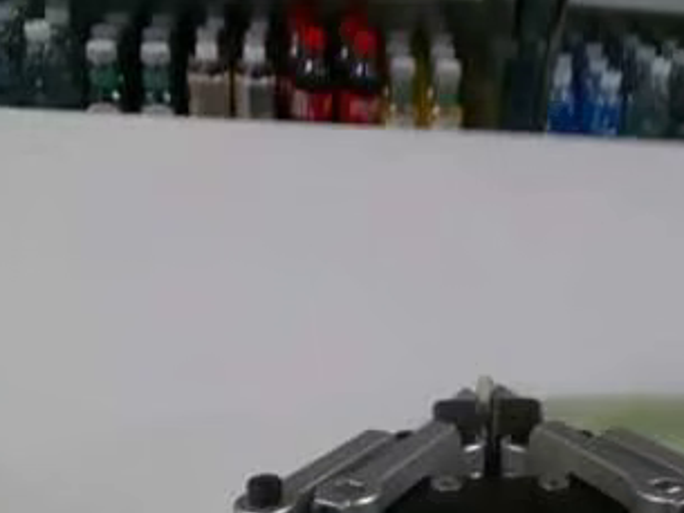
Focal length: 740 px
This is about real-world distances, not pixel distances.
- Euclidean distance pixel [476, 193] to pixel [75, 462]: 20.6 centimetres.
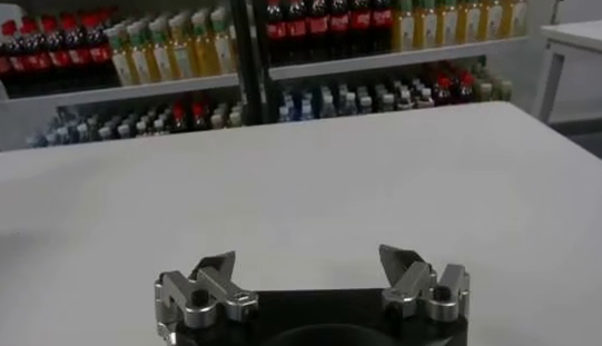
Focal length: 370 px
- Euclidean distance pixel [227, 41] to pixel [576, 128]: 195.4 centimetres.
